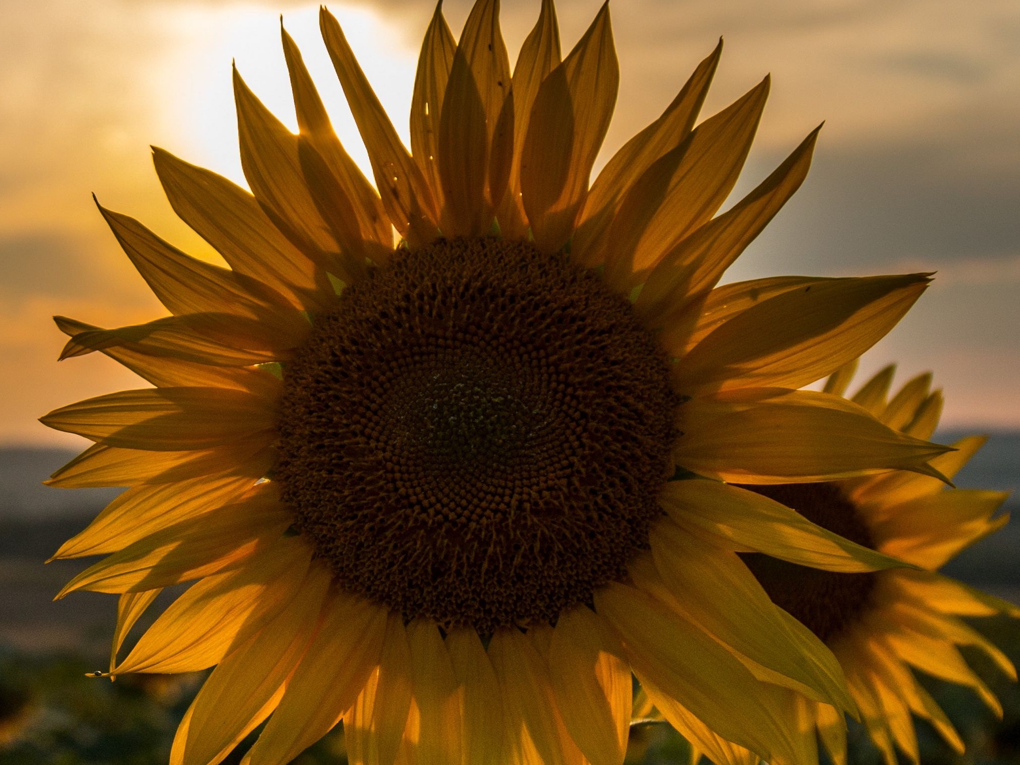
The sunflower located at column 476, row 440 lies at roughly 58.7 cm from the camera.
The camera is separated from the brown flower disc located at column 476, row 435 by 58.6 cm.
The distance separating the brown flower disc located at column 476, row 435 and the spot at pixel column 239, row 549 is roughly 8.3 cm.
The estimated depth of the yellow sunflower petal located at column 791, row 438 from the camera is 54.4 cm.
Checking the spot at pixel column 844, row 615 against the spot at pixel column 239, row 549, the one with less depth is the spot at pixel column 239, row 549.
